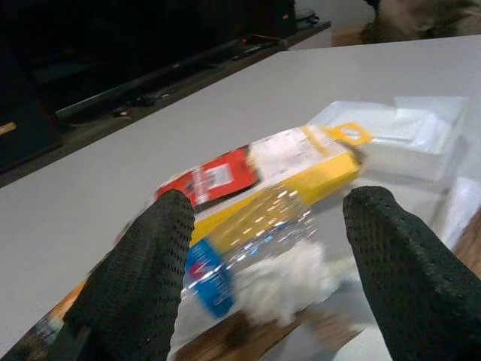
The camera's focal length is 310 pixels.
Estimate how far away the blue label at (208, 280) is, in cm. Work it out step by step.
True size ≈ 2.0 cm
Edge pixels: (195, 289), (226, 269)
Size in pixels = √((226 - 195)² + (289 - 269)²) = 37 px
Distance from the camera = focal length · true size / size in pixels = 310 · 2.0 / 37 = 16.8 cm
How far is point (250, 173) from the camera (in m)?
0.241
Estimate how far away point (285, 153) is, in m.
0.249
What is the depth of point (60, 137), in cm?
87.4
